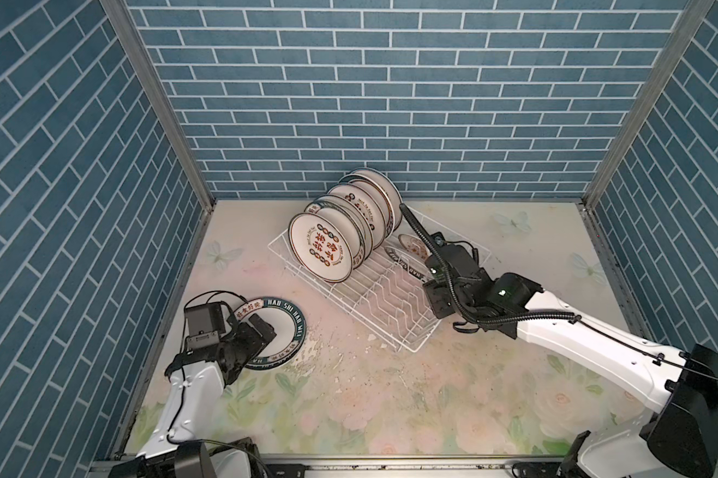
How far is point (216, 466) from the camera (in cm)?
58.0
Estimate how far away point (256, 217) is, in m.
1.220
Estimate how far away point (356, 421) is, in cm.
83.1
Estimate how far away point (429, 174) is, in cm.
120.5
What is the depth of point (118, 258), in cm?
84.5
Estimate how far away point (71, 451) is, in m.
0.721
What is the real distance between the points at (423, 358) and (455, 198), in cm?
55.9
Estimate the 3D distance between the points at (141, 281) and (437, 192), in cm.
83.6
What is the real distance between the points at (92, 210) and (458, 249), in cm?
69.3
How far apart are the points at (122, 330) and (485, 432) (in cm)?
79.8
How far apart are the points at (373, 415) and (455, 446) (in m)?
0.175
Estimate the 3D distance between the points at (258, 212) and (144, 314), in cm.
42.5
